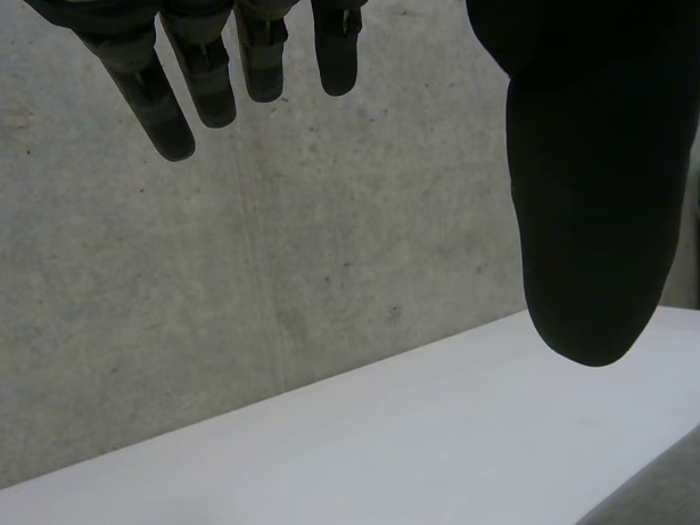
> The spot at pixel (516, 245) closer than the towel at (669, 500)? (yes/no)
no
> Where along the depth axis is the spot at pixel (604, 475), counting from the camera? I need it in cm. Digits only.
36.5
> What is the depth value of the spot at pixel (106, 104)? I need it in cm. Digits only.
54.9
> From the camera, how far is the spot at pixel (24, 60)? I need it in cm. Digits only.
50.9
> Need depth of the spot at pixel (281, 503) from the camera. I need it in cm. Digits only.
39.8
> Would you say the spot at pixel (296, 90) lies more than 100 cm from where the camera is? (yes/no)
no
